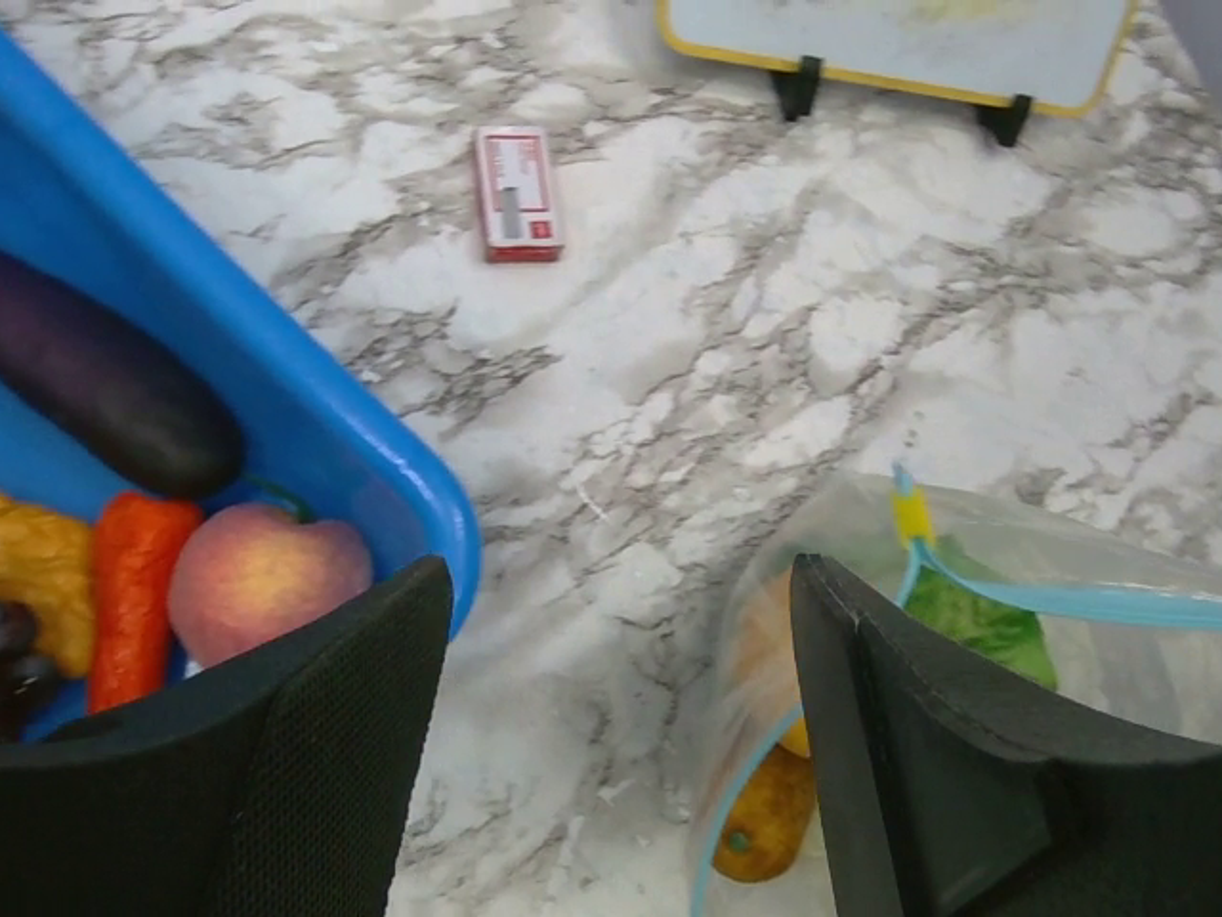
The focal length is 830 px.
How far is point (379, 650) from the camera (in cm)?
10.8
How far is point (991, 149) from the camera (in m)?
0.538
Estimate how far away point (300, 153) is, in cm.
40.5
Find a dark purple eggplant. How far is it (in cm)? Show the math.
Pixel: (83, 363)
Endpoints: (6, 383), (77, 291)
Size in pixels = √((77 - 6)² + (383 - 291)²) = 116 px
True size ≈ 4.3 cm
Distance = focal length × true size / size in pixels = 830 × 4.3 / 116 = 30.8 cm
